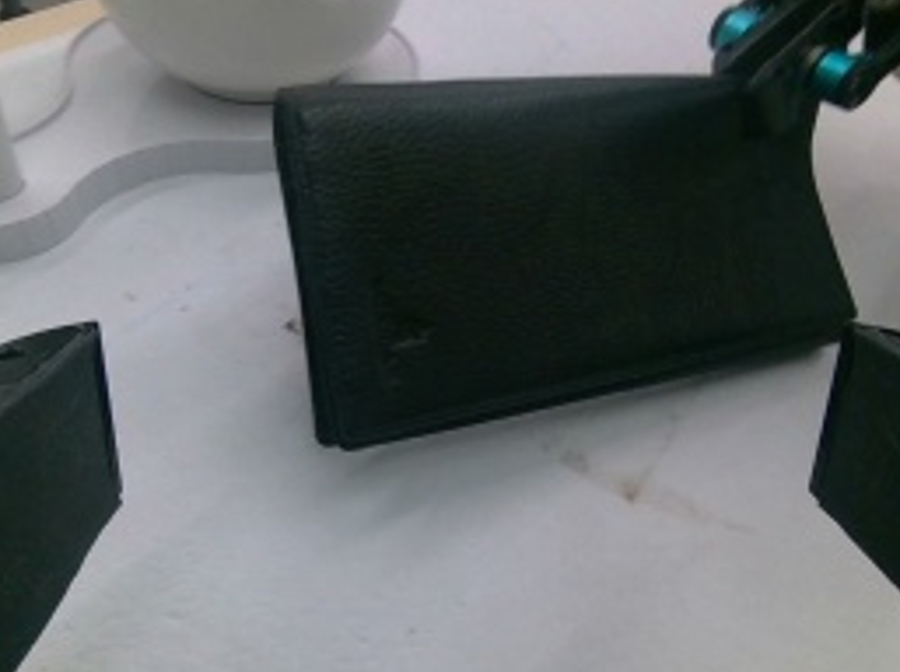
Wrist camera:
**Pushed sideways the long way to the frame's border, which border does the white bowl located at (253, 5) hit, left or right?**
right

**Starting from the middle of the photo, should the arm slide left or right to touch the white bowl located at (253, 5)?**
left

